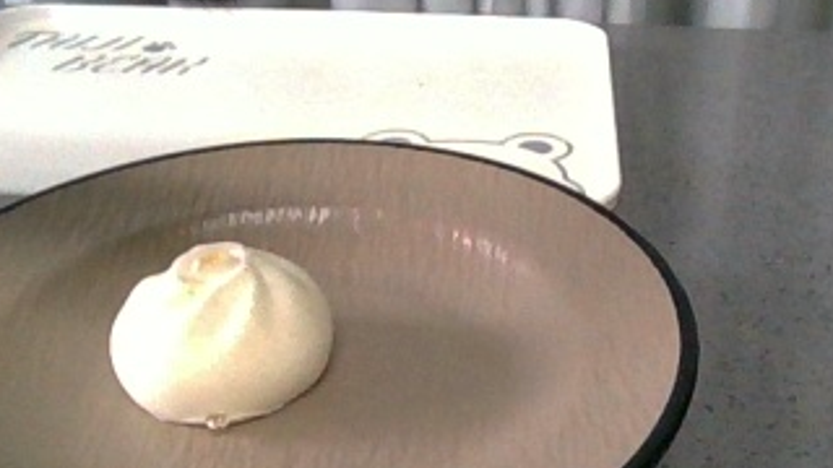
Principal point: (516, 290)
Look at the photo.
in camera coordinates (x right, y up, z forward), what is the position of the off-white pleated bun? use centimetres. -> (-7.6, -1.2, 26.4)
